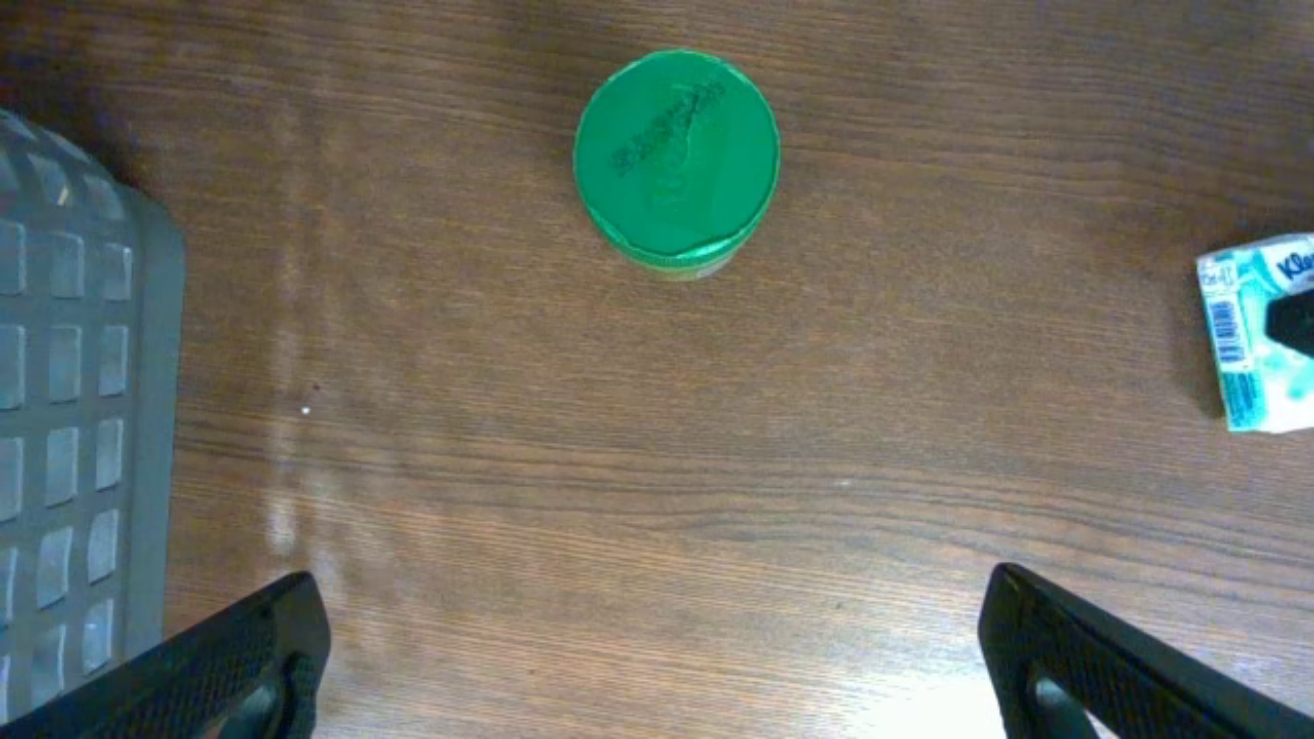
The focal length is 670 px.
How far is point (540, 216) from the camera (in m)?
0.299
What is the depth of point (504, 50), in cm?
29.6
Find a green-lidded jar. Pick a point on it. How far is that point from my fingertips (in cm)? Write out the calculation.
Where the fingertips would meet: pixel (651, 606), depth ≈ 9.5 cm
Green-lidded jar: pixel (678, 140), depth ≈ 21.0 cm
Ahead = object depth - fingertip depth = 21.0 - 9.5 = 11.5 cm
Right of the fingertips ≈ 0.7 cm
Down from the fingertips ≈ -10.6 cm
Distance = sqrt(ahead^2 + right^2 + down^2) = sqrt(11.5^2 + 0.7^2 + (-10.6)^2) = 15.7 cm
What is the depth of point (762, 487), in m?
0.301
